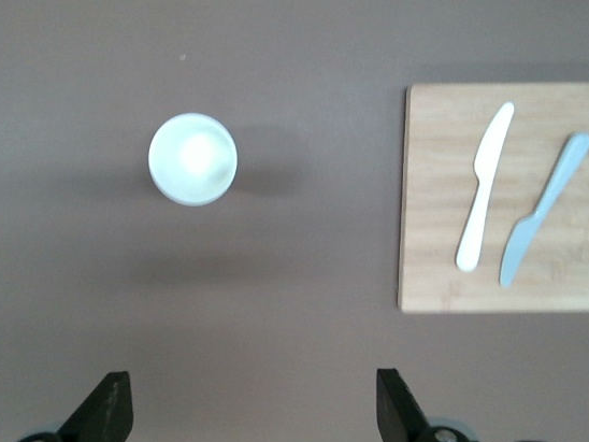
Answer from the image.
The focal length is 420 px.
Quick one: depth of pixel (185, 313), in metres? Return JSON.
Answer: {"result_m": 0.460}
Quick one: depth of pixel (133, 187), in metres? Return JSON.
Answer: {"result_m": 0.437}
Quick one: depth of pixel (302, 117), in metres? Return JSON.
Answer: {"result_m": 0.430}
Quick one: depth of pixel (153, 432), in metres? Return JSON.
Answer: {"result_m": 0.483}
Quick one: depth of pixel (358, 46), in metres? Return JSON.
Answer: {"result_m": 0.420}
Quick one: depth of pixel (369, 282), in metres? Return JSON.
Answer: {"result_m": 0.459}
